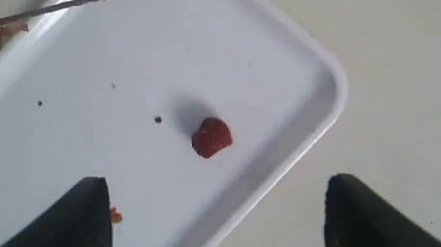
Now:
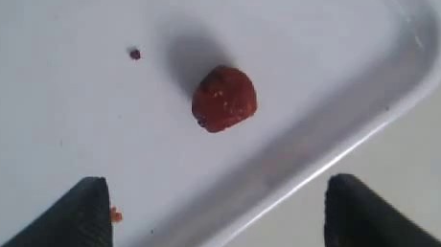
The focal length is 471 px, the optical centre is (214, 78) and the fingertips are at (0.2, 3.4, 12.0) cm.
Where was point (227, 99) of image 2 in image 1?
[210, 133]
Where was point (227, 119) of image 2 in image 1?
[213, 146]
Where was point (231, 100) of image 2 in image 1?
[212, 133]
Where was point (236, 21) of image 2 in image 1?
[215, 91]
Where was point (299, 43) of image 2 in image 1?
[254, 98]
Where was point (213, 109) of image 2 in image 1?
[203, 141]
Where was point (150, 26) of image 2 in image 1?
[164, 102]
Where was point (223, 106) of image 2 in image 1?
[208, 138]
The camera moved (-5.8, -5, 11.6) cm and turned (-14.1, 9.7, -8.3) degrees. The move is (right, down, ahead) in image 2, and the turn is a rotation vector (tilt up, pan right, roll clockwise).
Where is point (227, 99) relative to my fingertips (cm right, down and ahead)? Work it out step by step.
Same point in image 1: (210, 133)
Lens distortion: small
With the camera's turn undone = (210, 133) rotated by (14.1, -9.7, 8.3) degrees = (130, 9)
Parallax in x = 130 - 227 = -97 px
Pixels from centre = 130 - 214 = -84 px
Depth = (focal length * move right - pixels from centre * move ahead) / parallax = (471 * (-5.8) - (-84) * 11.6) / (-97) = (-2731.8 - (-974.4)) / (-97) = -1757.4 / (-97) = 18.1 cm
Right of the camera = (x - centre x) * depth / focal length = (227 - 214) * 18.1 / 471 = 0.5 cm
Down from the camera = (y - centre y) * depth / focal length = (99 - 78) * 18.1 / 471 = 0.8 cm
Offset = (right, down, depth) - fingertips = (0.5, 0.8, 18.1) - (0.2, 3.4, 12.0) = (0.3, -2.6, 6.1) cm
Is that point where the fingertips would close? no
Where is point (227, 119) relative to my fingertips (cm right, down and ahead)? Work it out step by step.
Same point in image 1: (213, 146)
Lens distortion: small
With the camera's turn undone = (213, 146) rotated by (14.1, -9.7, 8.3) degrees = (131, 23)
Parallax in x = 131 - 227 = -96 px
Pixels from centre = 131 - 214 = -83 px
Depth = (focal length * move right - pixels from centre * move ahead) / parallax = (471 * (-5.8) - (-83) * 11.6) / (-96) = (-2731.8 - (-962.8)) / (-96) = -1769 / (-96) = 18.4 cm
Right of the camera = (x - centre x) * depth / focal length = (227 - 214) * 18.4 / 471 = 0.5 cm
Down from the camera = (y - centre y) * depth / focal length = (119 - 78) * 18.4 / 471 = 1.6 cm
Offset = (right, down, depth) - fingertips = (0.5, 1.6, 18.4) - (0.2, 3.4, 12.0) = (0.3, -1.8, 6.4) cm
Is that point where the fingertips would close? no
